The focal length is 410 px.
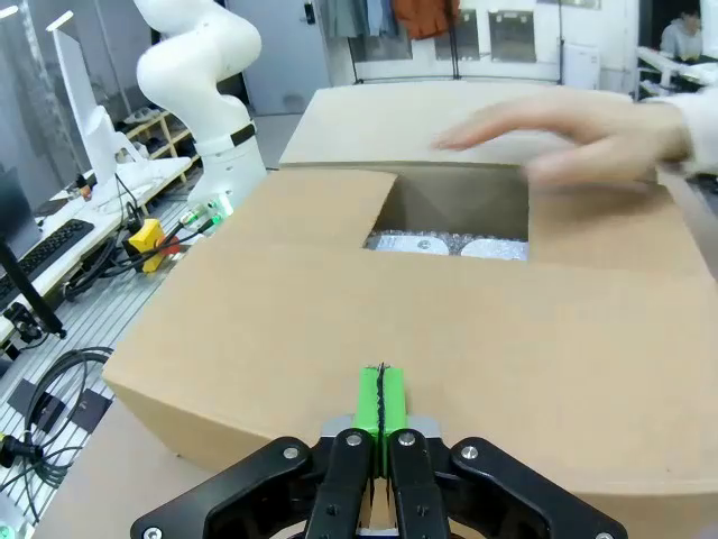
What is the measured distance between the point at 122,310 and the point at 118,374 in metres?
0.559

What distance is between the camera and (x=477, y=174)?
1.026 ft

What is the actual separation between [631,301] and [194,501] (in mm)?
190

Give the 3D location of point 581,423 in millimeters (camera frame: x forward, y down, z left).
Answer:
(129, 54, -83)

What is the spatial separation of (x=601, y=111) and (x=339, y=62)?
12.688 feet

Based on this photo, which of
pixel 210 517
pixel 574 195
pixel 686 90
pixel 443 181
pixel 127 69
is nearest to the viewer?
pixel 210 517

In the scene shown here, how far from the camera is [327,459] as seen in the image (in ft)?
0.321

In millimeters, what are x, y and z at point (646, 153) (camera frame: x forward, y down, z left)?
(206, -81, -184)

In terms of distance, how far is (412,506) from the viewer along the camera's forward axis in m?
0.077

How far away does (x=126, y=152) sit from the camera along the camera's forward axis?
972 mm

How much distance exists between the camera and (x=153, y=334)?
0.659 feet

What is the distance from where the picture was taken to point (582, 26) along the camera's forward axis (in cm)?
271.4

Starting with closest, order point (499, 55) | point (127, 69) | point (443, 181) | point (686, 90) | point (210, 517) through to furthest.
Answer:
1. point (210, 517)
2. point (443, 181)
3. point (686, 90)
4. point (127, 69)
5. point (499, 55)

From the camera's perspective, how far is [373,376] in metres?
0.137

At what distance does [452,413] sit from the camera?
0.473 ft

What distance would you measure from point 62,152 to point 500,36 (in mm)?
3803

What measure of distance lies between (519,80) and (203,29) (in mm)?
3501

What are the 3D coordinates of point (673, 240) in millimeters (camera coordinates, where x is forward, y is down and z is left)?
(199, -24, -195)

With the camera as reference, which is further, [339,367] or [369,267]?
[369,267]

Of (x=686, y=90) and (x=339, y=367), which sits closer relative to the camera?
(x=339, y=367)

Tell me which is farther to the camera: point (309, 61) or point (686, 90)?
point (309, 61)

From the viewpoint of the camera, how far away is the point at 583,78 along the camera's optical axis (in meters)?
2.805

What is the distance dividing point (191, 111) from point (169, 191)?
508 millimetres
